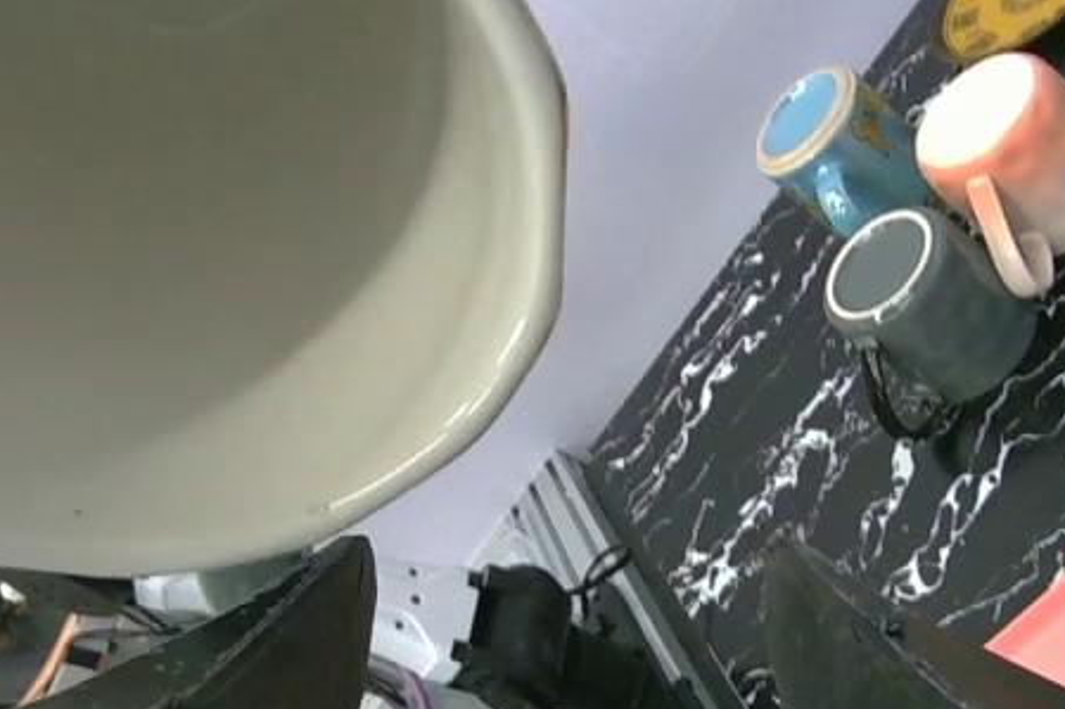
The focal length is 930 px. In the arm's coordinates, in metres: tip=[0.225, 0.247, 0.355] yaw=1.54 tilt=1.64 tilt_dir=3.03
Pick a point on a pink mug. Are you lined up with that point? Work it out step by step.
Pink mug: at (1018, 148)
Going straight down, the gripper lands at: (565, 546)
Gap right in the image ≈ 0.065 m
Gap up in the image ≈ 0.356 m
Image right, in the arm's axes = (cos(yaw), sin(yaw)) = (cos(1.54), sin(1.54)) = (0.031, 1.000)
Image up, in the arm's axes = (-sin(yaw), cos(yaw)) = (-1.000, 0.031)
Move = gap right × image right + gap up × image up = 0.065 × (0.031, 1.000) + 0.356 × (-1.000, 0.031) = (-0.354, 0.076) m
Target = tip + move = (0.225, 0.247) + (-0.354, 0.076) = (-0.129, 0.323) m
Length of the move = √((-0.354)² + 0.076²) = 0.362 m
Lined up (within 0.02 m)? 0.362 ≥ 0.02, so no
